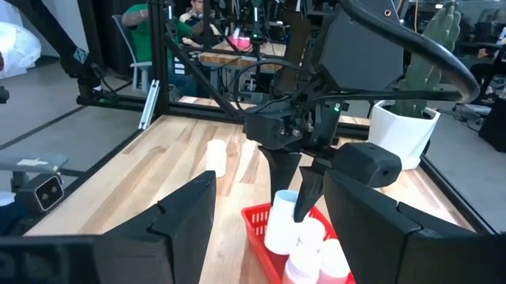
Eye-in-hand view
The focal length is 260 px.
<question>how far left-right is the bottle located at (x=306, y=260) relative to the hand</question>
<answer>0.051 m right</answer>
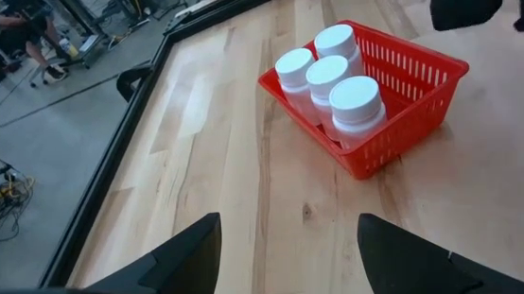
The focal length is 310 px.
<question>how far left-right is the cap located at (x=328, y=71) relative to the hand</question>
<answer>0.042 m right</answer>
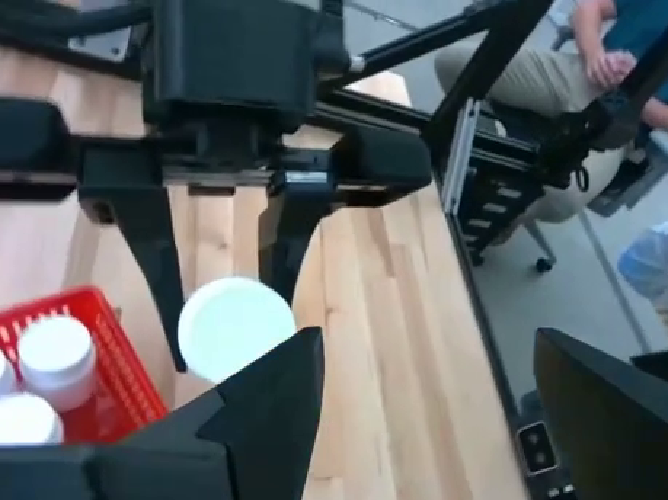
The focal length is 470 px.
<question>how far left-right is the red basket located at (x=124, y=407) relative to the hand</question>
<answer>0.199 m left</answer>
